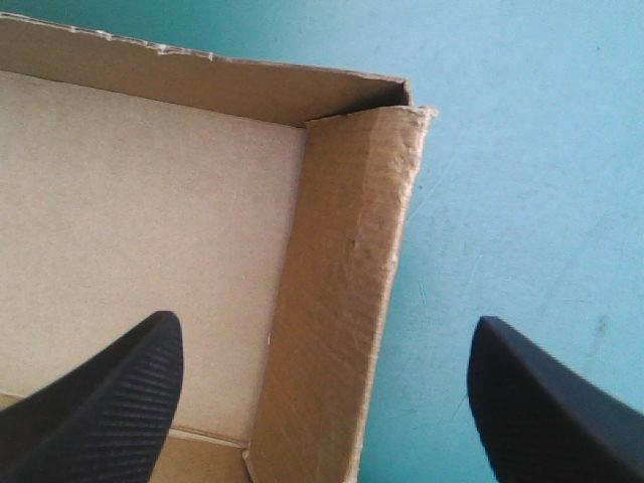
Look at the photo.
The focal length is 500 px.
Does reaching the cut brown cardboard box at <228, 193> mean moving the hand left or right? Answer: left
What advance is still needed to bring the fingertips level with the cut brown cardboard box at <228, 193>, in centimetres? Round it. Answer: around 15 cm
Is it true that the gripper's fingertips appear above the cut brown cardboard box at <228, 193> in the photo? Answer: no
